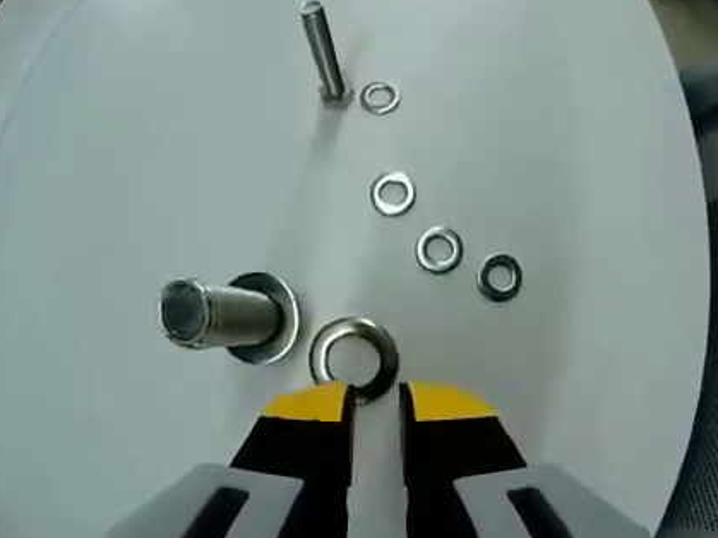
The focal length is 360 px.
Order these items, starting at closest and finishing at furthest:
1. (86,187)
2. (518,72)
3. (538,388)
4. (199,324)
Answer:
(199,324), (538,388), (518,72), (86,187)

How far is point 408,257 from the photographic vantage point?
0.150 meters

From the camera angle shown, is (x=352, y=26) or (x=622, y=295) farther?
(x=352, y=26)

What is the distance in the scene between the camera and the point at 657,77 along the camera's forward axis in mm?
147

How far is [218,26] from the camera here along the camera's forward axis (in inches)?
7.29

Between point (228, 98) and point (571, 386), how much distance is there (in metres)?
0.223

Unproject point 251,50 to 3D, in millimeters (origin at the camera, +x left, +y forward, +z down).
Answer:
(65, 178, -126)

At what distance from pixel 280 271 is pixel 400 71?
11.6 centimetres

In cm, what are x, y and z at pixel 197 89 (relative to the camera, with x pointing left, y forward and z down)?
(9.6, 17.7, -10.1)

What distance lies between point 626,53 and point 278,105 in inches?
8.60

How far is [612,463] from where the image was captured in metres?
0.124

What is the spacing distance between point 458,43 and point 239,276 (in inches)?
6.42

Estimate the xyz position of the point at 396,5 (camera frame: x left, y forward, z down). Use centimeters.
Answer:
(-2.1, 17.2, -15.4)

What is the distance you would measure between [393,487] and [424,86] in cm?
18.8

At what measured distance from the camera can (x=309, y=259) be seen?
0.155m

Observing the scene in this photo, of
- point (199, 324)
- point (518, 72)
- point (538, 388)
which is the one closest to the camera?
point (199, 324)

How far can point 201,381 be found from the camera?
0.499 ft

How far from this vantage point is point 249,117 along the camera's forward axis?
170mm

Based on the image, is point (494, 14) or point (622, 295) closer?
point (622, 295)

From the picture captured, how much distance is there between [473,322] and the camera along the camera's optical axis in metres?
0.144

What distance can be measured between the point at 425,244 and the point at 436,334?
3.8 cm

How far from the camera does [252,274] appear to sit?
0.143 metres

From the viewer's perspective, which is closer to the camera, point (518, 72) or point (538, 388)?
point (538, 388)
